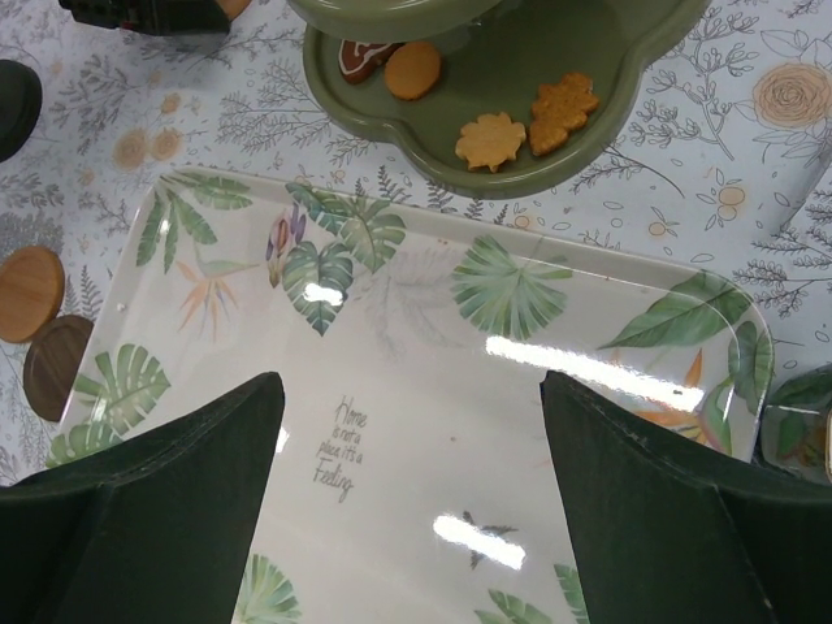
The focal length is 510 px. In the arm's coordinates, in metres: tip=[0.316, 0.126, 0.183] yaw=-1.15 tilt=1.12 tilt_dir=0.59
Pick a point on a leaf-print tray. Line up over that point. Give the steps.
Leaf-print tray: pixel (195, 247)
Where the gripper would land: (507, 407)
Error right in the picture ≈ -0.239 m
Error up in the picture ≈ 0.125 m
Picture right, in the arm's axes = (cos(yaw), sin(yaw)) = (cos(-1.15), sin(-1.15)) = (0.408, -0.913)
Picture up, in the arm's axes = (-sin(yaw), cos(yaw)) = (0.913, 0.408)
Move = error right × picture right + error up × picture up = -0.239 × (0.408, -0.913) + 0.125 × (0.913, 0.408) = (0.017, 0.269) m
Goal = tip + move = (0.316, 0.126) + (0.017, 0.269) = (0.333, 0.395) m
Length of the move = √(0.017² + 0.269²) = 0.270 m
Already lined up (within 0.02 m)? 0.270 ≥ 0.02, so no
